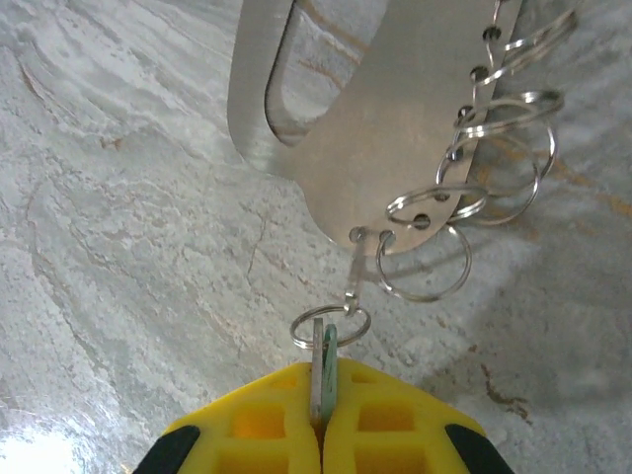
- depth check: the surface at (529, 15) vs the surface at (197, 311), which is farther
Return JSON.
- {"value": "surface at (197, 311)"}
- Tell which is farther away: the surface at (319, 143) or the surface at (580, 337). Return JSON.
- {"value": "surface at (319, 143)"}
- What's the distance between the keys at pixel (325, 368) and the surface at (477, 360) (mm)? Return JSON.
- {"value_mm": 40}
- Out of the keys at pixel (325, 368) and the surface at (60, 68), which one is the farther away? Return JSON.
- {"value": "surface at (60, 68)"}
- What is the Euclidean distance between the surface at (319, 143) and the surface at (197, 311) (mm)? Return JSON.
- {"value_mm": 67}
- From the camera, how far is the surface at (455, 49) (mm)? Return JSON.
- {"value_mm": 99}
